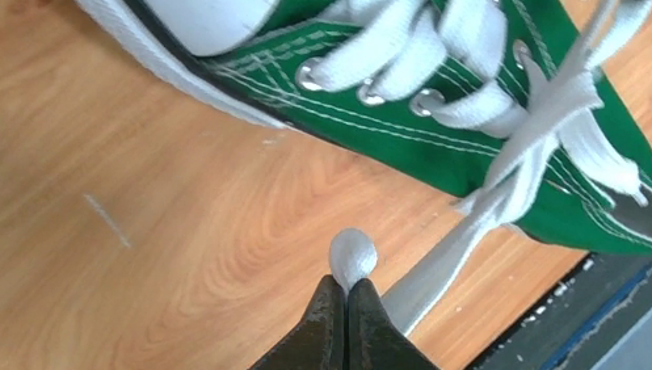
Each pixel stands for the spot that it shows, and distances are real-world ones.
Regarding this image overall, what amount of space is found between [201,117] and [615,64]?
7.88 inches

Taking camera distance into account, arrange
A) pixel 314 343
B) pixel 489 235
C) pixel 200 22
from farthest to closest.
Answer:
pixel 489 235 > pixel 200 22 > pixel 314 343

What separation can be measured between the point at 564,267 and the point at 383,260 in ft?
0.471

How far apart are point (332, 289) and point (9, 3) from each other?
0.098 metres

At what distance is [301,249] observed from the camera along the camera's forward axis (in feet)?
0.697

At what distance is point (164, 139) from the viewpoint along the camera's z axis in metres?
0.167

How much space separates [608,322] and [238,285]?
0.298 metres

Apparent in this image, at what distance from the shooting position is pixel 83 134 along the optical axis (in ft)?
0.508

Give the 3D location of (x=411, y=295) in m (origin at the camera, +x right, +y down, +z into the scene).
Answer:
(0.022, 0.028, 0.141)

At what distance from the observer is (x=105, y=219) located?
6.62 inches

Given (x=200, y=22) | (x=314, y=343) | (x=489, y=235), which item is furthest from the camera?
(x=489, y=235)

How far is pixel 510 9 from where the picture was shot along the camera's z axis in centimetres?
15.4

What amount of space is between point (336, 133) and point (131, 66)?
0.057 meters

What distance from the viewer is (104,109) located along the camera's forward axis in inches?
6.10

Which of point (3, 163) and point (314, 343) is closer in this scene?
point (314, 343)

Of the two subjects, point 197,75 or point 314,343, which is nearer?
point 314,343

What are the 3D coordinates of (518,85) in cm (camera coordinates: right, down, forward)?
(5.3, -2.7, 15.5)

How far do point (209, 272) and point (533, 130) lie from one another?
0.115 meters

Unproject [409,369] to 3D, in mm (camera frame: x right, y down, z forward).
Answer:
(13, 29, 86)

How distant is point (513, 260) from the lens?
293mm

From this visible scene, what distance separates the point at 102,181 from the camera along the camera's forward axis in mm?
163

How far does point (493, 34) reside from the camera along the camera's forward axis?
0.479 ft

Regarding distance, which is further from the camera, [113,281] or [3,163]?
[113,281]
